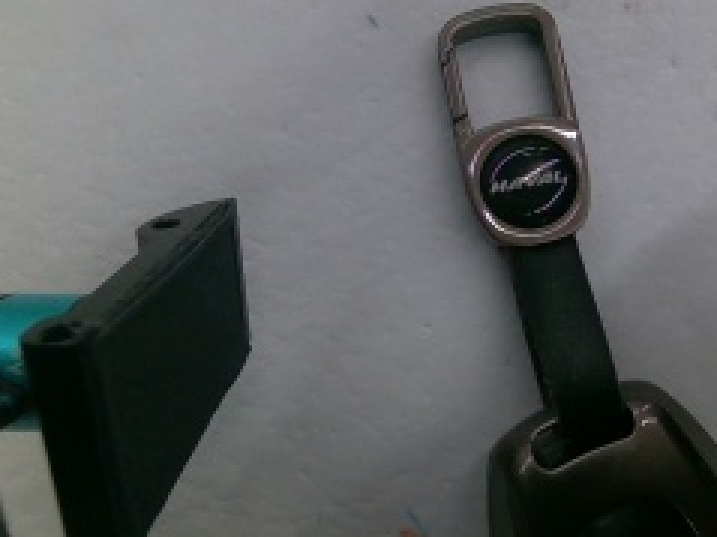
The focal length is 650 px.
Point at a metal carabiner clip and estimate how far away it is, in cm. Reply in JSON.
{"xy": [523, 163], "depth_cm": 10.7}
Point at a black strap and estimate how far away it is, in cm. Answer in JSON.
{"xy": [571, 361], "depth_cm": 9.9}
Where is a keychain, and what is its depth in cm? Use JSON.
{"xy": [616, 487], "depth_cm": 9.2}
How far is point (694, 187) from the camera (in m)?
0.115
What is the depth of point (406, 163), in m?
0.116
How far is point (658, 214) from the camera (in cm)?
11.4
